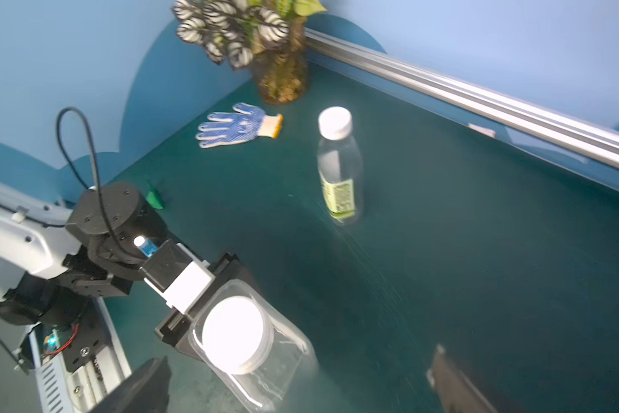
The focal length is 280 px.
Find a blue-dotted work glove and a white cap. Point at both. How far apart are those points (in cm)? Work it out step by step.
Blue-dotted work glove: at (231, 128), depth: about 72.2 cm
White cap: at (334, 119), depth: about 35.9 cm
Difference across the image: about 23.7 cm
Depth difference = 72.2 - 35.9 = 36.3 cm
Straight-line distance = sqrt(difference across the image^2 + depth difference^2) = sqrt(23.7^2 + 36.3^2) = 43.4 cm
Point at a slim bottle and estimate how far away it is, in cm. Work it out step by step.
Pixel: (340, 161)
Edges: (319, 169), (362, 162)
Size in pixels = sqrt((362 - 319)^2 + (169 - 162)^2) = 44 px
Physical size: about 6.1 cm
Distance from the camera = focal length * physical size / size in pixels = 280 * 6.1 / 44 = 38.8 cm
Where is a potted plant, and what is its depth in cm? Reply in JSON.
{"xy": [242, 18], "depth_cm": 52.4}
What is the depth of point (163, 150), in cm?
73.3
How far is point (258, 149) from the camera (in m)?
0.661
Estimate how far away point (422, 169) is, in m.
0.539
